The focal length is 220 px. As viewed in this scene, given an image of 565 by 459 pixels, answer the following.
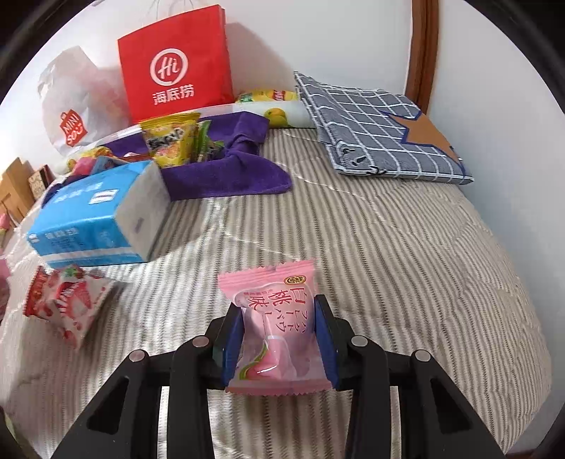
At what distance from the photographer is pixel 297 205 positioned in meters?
0.205

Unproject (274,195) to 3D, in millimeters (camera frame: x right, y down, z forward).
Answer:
(-5, -50, 215)

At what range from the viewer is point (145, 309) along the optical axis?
12.8cm

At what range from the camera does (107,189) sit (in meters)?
0.130

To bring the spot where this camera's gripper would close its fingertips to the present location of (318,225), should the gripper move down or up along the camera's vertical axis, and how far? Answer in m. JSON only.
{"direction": "up", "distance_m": 0.054}

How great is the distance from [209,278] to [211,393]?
0.081 metres

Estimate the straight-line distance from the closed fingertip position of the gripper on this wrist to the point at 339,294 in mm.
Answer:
41

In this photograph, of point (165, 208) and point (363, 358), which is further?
point (165, 208)

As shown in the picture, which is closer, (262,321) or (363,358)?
(363,358)

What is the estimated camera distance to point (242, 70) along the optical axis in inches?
15.14

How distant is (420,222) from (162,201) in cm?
26.1

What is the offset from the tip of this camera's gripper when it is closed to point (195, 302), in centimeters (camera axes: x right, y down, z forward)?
(-5.7, 0.2, 0.6)

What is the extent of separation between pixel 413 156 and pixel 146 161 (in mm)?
318

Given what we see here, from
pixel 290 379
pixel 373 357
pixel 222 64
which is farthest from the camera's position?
pixel 222 64

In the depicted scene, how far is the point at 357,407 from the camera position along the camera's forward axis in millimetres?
47

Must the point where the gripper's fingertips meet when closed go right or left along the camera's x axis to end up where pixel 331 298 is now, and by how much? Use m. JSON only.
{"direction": "right", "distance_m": 0.033}

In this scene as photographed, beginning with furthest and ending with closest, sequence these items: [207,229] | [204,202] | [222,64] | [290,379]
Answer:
[222,64]
[204,202]
[207,229]
[290,379]

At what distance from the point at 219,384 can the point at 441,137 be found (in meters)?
0.463

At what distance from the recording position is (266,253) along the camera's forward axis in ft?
0.542

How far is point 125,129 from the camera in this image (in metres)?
0.317

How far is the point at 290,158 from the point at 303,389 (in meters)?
0.265

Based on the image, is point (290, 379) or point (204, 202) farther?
point (204, 202)

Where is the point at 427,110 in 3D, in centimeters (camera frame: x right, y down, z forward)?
(39.0, -35.5, 38.7)

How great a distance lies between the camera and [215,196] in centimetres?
21.5

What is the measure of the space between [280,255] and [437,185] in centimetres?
26.2

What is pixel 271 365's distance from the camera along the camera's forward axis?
0.090 m

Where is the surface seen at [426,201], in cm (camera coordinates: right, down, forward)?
(18.0, -5.3, 21.8)
